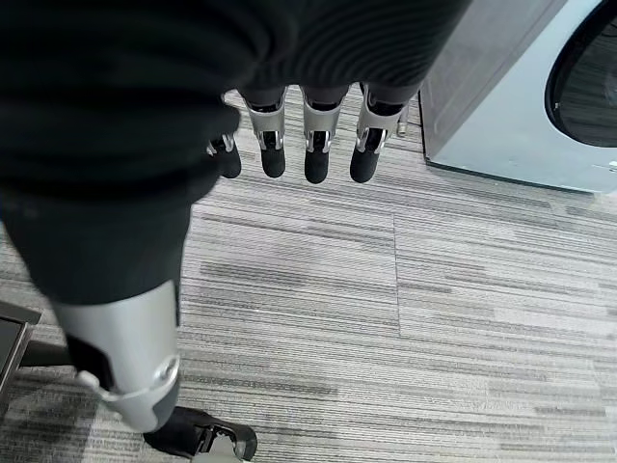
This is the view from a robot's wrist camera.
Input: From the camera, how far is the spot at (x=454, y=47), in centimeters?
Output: 77.7 cm.
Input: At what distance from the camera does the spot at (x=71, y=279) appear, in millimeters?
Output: It's about 60 mm away.
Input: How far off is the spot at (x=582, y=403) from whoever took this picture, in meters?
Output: The spot at (x=582, y=403) sits about 0.639 m away.
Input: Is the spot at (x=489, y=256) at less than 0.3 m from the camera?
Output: no
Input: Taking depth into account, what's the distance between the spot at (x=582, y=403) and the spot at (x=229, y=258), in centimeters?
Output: It comes to 82.1 cm.
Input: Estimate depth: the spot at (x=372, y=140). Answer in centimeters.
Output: Approximately 14.0 cm.
